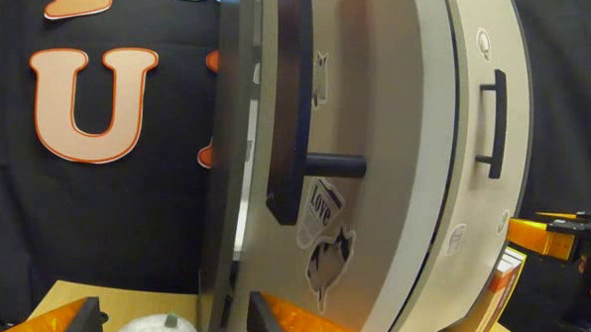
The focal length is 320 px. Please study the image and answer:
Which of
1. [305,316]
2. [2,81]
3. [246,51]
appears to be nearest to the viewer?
[305,316]

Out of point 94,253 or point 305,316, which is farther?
point 94,253

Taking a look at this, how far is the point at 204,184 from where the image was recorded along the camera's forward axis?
2.365 ft

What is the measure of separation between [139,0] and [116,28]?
0.327 feet

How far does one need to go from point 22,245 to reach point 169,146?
525 millimetres

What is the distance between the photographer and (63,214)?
61.8 centimetres

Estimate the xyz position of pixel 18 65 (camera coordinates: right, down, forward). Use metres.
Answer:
(-0.642, -0.286, 0.508)

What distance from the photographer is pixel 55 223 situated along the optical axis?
613 millimetres

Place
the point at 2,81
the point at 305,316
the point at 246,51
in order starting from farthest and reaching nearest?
the point at 2,81 → the point at 246,51 → the point at 305,316

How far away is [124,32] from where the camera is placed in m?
0.60

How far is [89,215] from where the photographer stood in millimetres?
641

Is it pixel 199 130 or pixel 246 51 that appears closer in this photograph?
pixel 246 51

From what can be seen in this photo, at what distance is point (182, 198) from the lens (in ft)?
2.33

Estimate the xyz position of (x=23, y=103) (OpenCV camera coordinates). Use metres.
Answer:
(-0.630, -0.173, 0.531)

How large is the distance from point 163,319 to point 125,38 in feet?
2.21

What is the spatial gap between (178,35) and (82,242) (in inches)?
25.23

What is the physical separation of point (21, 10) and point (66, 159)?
480mm

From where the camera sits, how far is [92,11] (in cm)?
55.7

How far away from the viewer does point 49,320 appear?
86 mm

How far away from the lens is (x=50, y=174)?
1.936ft

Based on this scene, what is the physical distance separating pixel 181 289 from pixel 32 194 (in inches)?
19.45

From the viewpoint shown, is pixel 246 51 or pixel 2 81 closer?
pixel 246 51

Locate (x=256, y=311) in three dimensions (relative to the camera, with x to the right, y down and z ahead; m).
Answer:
(-0.013, 0.078, 0.136)
